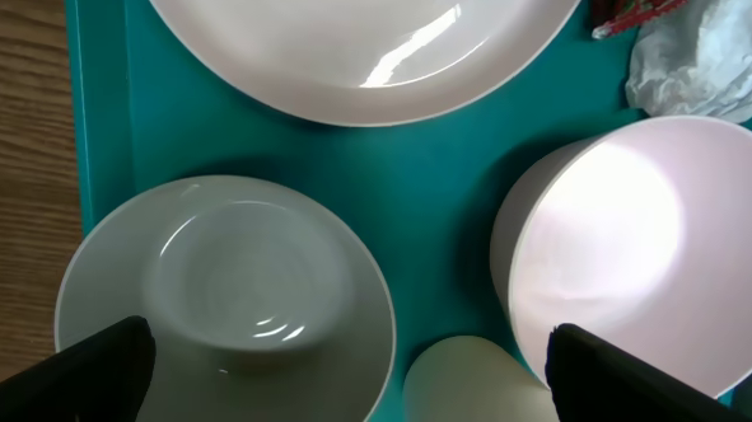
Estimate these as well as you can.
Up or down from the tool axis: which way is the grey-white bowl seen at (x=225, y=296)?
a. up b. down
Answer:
b
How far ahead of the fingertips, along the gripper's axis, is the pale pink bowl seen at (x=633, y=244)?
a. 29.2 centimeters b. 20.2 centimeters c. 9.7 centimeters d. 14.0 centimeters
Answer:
c
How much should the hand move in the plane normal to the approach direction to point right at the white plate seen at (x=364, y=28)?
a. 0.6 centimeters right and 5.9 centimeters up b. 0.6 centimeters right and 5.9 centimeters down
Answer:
a
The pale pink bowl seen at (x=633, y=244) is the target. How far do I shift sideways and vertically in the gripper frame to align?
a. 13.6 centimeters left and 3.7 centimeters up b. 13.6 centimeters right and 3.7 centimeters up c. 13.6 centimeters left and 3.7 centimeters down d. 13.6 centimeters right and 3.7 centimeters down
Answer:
d
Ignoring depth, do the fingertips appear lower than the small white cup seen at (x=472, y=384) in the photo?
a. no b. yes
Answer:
a
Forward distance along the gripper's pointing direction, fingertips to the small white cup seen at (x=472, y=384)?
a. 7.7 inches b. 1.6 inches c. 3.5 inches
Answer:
b
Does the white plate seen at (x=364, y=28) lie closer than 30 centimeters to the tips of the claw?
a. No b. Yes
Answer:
b
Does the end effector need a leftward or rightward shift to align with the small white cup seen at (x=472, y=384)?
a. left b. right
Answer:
b
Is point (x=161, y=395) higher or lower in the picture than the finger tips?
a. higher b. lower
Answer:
b
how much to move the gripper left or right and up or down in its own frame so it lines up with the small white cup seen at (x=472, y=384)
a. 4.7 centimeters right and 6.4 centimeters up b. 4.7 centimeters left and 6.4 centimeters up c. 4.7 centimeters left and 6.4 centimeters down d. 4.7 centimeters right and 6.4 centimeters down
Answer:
d
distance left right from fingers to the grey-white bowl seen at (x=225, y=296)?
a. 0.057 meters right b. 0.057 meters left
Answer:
b
